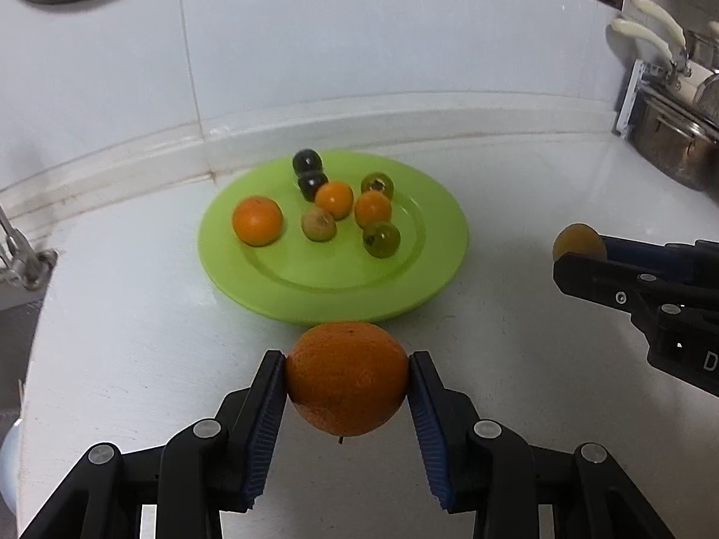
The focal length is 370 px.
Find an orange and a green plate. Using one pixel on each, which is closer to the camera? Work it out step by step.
Orange: at (345, 372), depth ~ 9.9 cm
Green plate: at (302, 280), depth ~ 26.2 cm
Depths: 9.9 < 26.2
Closer to the camera: orange
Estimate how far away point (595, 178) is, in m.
0.397
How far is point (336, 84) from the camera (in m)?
0.369
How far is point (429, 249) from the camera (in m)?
0.275
